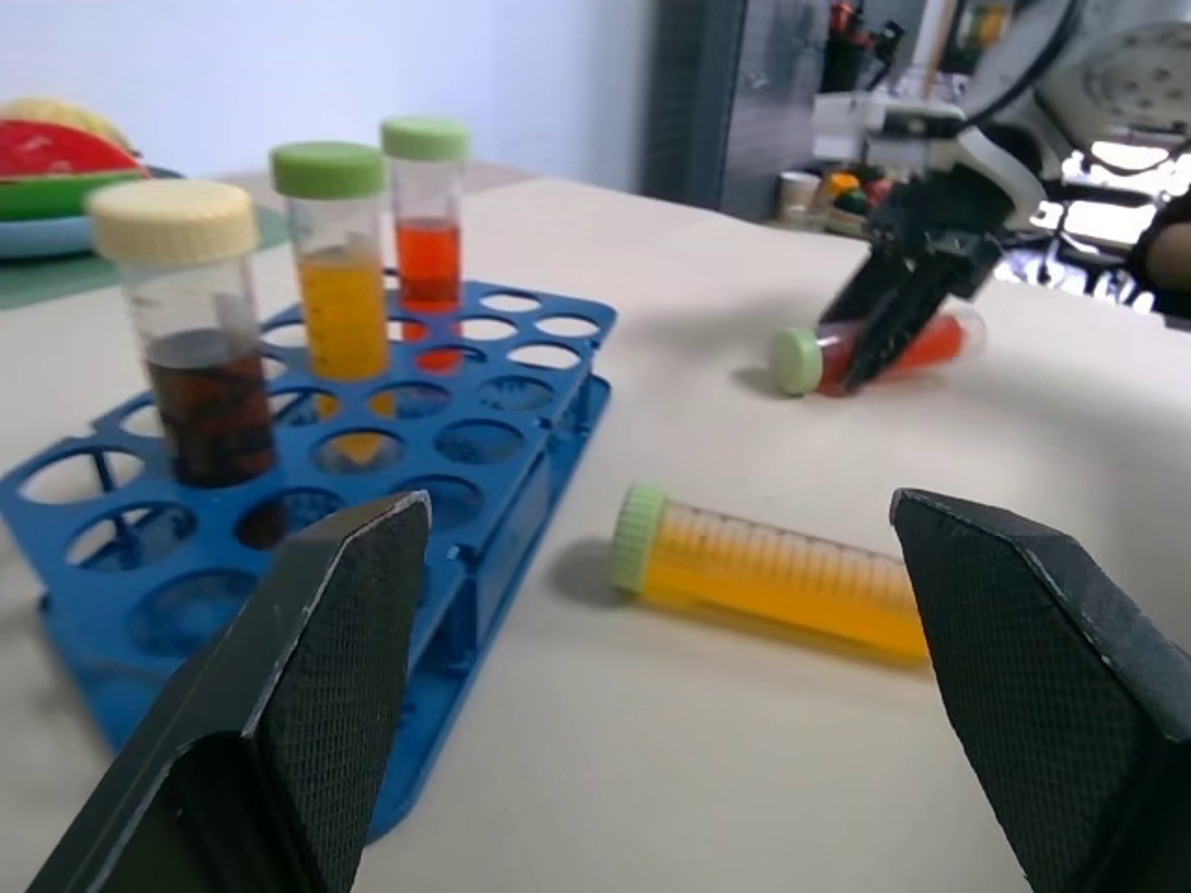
From which side of the photo should a sideways-moving cover start so that the green cap at (307,168) stays visible longer than the yellow tube, right or left?
Answer:
right
If the camera image were flipped horizontally, on which side of the green cap at (307,168) would the yellow tube appear, left or right?
Answer:
left
If the photo were a map with north at the top, would the yellow tube be north of the green cap at (307,168)?
Answer:
no
In a depth map coloured red for near and blue for far, would the green cap at (307,168) be redder than the red liquid?
Answer:
yes
